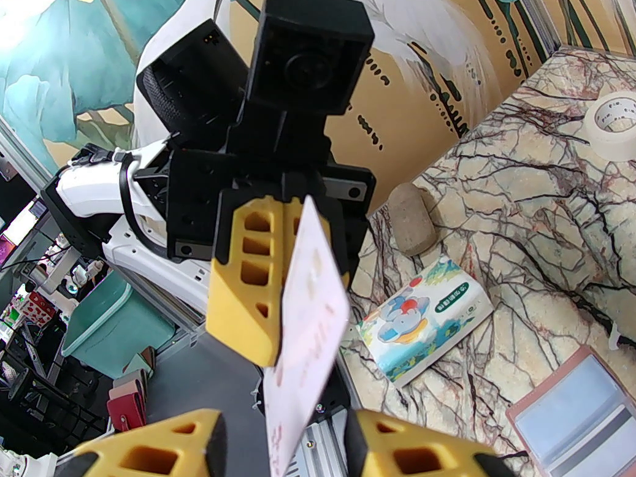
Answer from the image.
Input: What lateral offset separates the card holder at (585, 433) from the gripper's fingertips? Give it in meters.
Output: 0.249 m right
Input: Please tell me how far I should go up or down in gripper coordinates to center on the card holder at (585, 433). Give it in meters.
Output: 0.201 m down
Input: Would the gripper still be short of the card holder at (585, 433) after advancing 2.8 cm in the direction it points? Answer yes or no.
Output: Yes
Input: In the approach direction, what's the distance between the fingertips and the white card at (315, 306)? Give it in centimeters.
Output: 2.0 cm
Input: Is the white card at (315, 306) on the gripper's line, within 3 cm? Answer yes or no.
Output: Yes
